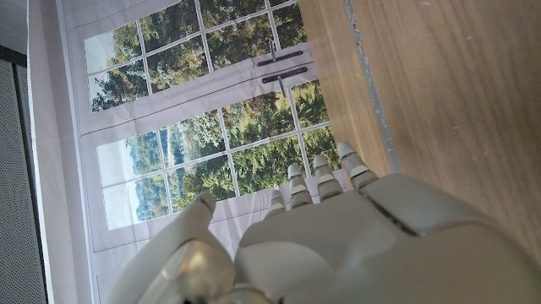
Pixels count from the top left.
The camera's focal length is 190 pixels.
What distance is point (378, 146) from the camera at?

257mm.

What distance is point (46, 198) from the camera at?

563mm.

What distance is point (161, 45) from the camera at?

565mm.

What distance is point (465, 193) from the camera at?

137mm.

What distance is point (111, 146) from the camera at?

562mm.

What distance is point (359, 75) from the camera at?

258mm.

